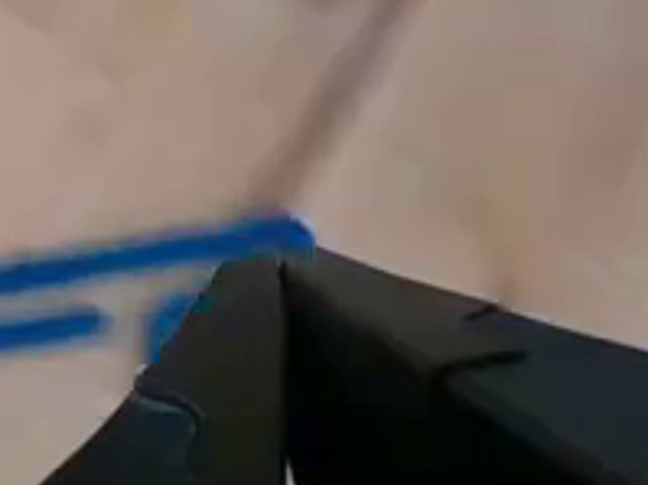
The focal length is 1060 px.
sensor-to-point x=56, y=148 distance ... 22.0 centimetres
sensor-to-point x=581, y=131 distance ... 26.5 centimetres
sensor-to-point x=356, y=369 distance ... 8.1 centimetres
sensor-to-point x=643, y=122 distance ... 27.1 centimetres
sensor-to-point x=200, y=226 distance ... 22.6 centimetres
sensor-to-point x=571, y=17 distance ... 27.4 centimetres
